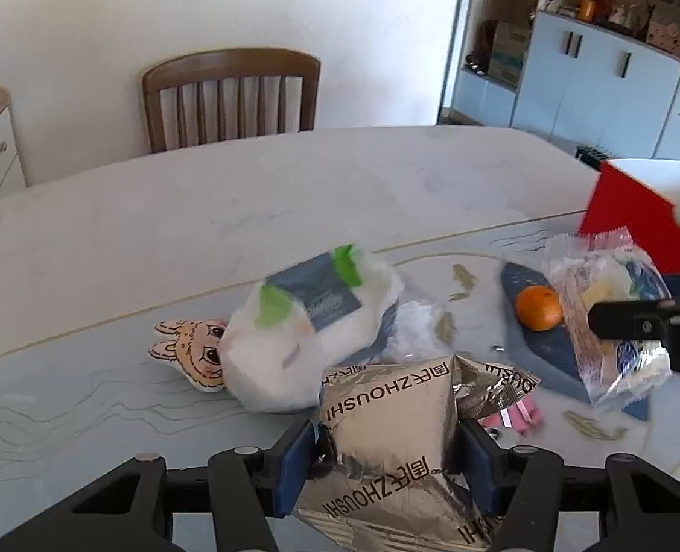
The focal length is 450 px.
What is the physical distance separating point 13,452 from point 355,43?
4.228 ft

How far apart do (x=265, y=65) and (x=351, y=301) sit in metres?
0.988

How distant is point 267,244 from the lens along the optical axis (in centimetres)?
40.4

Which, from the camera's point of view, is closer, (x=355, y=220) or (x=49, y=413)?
(x=49, y=413)

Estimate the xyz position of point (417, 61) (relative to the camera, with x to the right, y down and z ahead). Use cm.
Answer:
(23.0, -69.4, 131.7)

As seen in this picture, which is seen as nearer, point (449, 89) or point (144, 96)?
point (144, 96)

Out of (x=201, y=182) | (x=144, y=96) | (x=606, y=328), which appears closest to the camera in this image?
(x=606, y=328)

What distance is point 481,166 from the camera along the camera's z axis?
1.923 ft

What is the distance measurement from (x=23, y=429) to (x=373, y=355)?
0.784 feet

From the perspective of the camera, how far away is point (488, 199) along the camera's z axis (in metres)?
0.508

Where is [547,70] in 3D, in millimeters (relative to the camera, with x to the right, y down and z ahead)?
(1182, -1249, 2272)

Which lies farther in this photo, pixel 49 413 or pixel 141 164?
pixel 141 164

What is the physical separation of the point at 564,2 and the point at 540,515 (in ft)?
9.943

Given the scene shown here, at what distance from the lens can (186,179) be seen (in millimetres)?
500

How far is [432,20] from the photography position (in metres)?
1.240

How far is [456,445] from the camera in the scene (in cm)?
12.6

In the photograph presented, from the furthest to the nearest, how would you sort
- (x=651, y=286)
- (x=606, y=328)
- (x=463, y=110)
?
(x=463, y=110), (x=651, y=286), (x=606, y=328)

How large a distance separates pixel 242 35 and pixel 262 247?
92.6 cm

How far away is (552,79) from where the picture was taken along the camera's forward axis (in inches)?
89.05

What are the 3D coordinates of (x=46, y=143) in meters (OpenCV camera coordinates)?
(-0.782, -0.367, 0.975)

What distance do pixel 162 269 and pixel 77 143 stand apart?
0.926 metres

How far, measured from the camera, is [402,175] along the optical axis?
538 millimetres

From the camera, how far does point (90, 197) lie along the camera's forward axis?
466 millimetres
